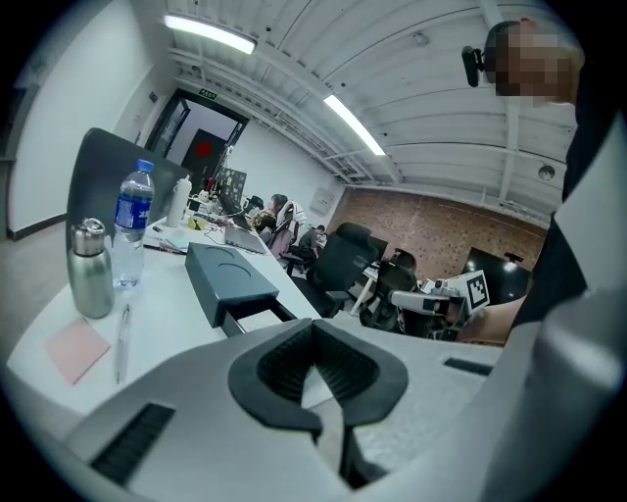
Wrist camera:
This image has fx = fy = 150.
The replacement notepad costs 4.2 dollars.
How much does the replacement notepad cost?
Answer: 4.2 dollars
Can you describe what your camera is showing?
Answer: A gripper is held near a white office desk with a small drawer box, two bottles, a pen and a pink paper on it, while people sit at desks further back in front of a brick wall.
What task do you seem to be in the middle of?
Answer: Opening or closing a small drawer
Guess how far the spot at pixel 435,225 is from the lens. [metres] Leave out the unit.
Answer: 2.17
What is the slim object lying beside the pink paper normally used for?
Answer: Writing
